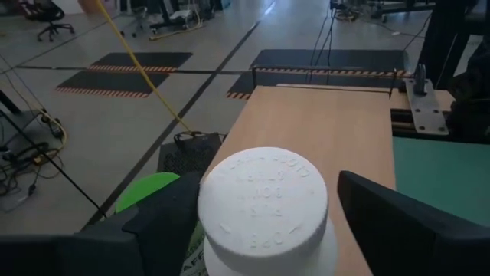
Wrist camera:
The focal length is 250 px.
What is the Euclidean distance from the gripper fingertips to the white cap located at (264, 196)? About 2.1 centimeters.
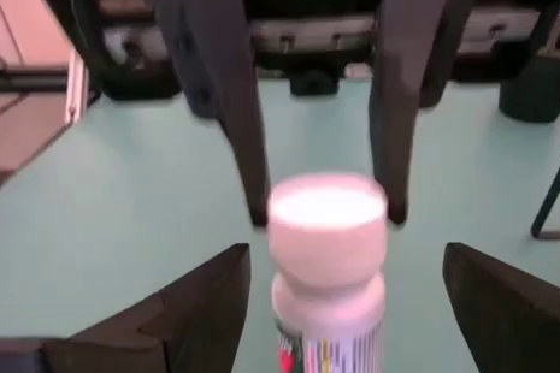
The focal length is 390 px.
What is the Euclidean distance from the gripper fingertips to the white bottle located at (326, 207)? About 2.0 centimeters.
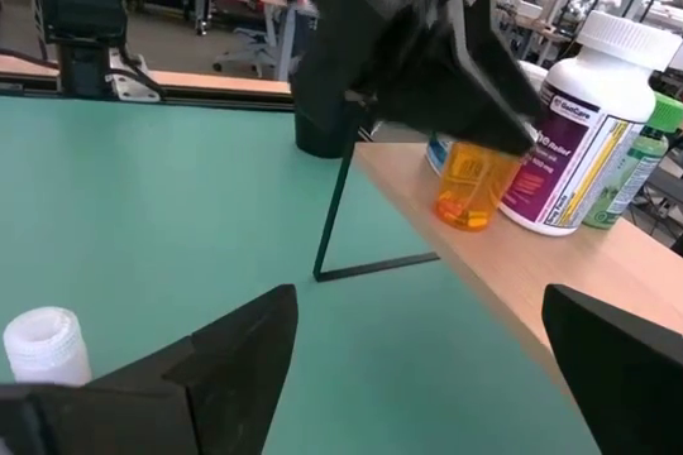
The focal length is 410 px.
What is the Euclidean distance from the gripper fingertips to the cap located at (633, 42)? About 19.9 centimeters.
